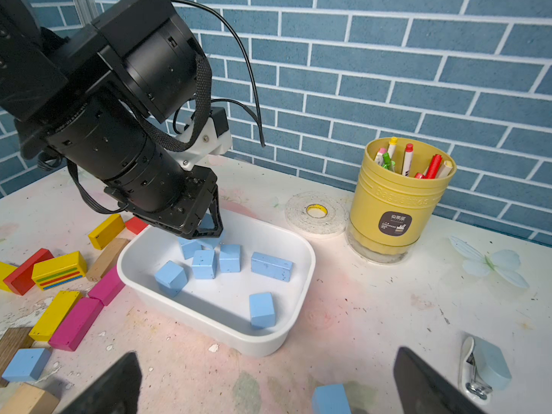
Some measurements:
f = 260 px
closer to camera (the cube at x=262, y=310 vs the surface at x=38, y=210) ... cube at x=262, y=310
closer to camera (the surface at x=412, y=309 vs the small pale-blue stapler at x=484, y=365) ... small pale-blue stapler at x=484, y=365
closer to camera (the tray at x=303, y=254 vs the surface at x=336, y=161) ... tray at x=303, y=254
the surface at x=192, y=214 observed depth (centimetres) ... 24.0
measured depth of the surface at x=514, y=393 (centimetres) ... 30.4
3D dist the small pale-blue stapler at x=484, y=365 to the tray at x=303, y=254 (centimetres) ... 22.4
